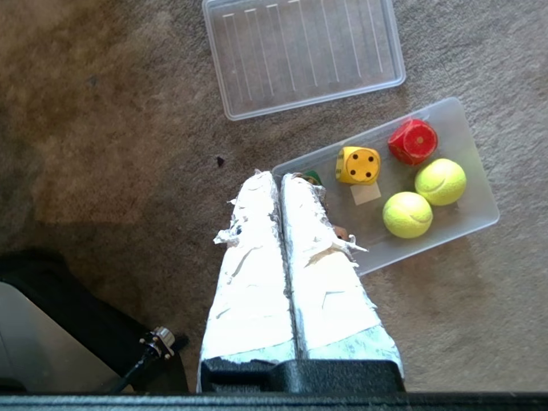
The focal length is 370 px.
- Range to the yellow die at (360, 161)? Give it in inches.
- The yellow die at (360, 161) sits about 20.2 inches away.
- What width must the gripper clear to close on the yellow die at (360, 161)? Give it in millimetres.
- I'd put it at 59 millimetres.
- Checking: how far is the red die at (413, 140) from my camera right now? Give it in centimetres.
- I'd estimate 51.4 centimetres.
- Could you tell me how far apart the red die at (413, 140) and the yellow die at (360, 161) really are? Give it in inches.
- It comes to 3.2 inches.
